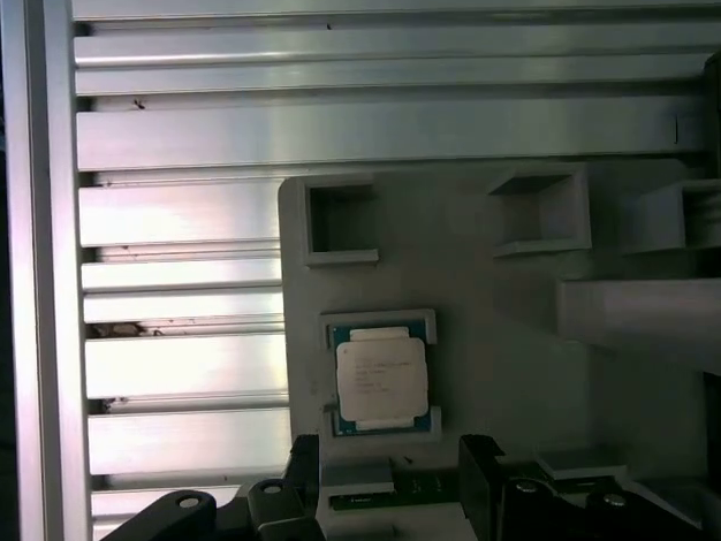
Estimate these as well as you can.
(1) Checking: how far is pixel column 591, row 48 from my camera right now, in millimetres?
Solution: About 246 millimetres from the camera.
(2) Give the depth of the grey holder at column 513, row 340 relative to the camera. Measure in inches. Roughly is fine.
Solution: I'd estimate 9 inches.
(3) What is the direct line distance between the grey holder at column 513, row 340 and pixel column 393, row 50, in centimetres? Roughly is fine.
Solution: About 17 centimetres apart.
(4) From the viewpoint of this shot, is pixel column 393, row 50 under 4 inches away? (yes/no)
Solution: No
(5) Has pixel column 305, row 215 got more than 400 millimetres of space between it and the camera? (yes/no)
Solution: No
